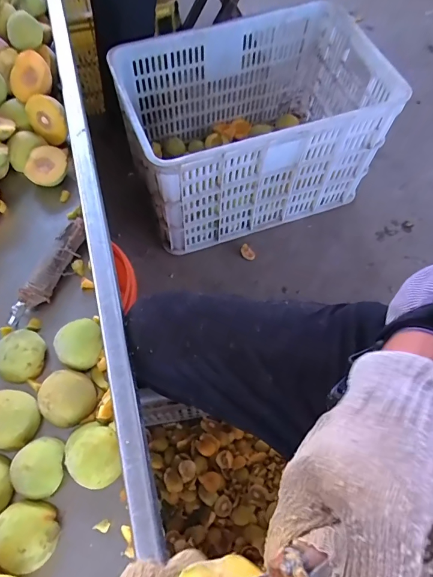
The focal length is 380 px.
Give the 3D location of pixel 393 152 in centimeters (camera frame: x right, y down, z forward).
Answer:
(49.8, -38.3, 112.7)

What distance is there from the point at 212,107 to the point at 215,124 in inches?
1.98

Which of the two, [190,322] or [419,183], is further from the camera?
[419,183]

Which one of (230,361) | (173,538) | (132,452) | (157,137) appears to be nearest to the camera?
(132,452)

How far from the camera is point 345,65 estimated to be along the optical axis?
0.948 m

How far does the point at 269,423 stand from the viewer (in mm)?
373

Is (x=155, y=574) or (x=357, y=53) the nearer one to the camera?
(x=155, y=574)

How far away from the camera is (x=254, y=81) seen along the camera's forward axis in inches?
42.12

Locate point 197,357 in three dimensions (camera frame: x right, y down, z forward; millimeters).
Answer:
(-18, 64, 352)

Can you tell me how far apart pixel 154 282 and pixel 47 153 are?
18.37 inches

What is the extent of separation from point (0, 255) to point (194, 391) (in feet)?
0.997

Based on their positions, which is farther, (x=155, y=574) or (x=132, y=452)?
(x=132, y=452)

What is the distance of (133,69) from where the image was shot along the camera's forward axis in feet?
2.909

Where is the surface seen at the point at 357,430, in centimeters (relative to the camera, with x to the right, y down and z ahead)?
(6.8, 6.9, 18.4)

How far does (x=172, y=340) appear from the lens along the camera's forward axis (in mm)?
353

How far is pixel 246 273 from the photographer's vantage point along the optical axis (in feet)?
3.080

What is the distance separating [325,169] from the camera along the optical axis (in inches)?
35.60

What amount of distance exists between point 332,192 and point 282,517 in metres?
0.930

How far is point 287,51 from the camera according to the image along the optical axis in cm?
105.5

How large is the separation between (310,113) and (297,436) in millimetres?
1073

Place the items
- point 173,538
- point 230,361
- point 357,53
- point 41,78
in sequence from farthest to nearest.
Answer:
point 357,53 → point 173,538 → point 41,78 → point 230,361

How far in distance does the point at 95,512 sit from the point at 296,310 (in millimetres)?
274

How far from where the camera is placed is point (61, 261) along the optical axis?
1.426 feet
